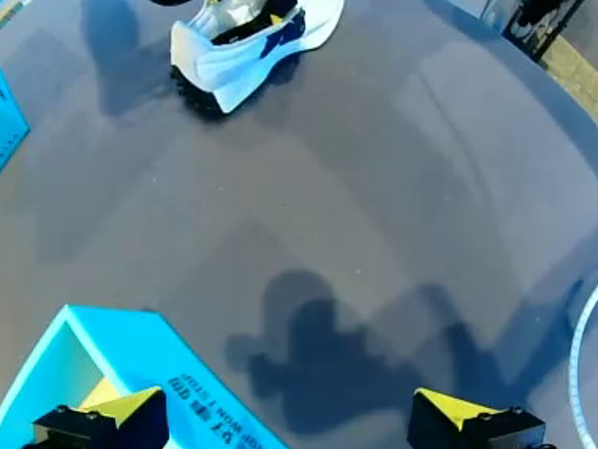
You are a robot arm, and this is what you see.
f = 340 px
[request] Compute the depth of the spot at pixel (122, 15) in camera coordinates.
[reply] about 474 millimeters
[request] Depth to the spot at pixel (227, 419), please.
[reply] about 236 millimeters
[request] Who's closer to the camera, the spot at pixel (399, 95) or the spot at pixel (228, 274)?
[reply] the spot at pixel (228, 274)
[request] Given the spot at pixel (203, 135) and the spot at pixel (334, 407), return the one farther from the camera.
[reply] the spot at pixel (203, 135)
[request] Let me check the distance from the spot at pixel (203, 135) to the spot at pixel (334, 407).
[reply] about 331 millimeters
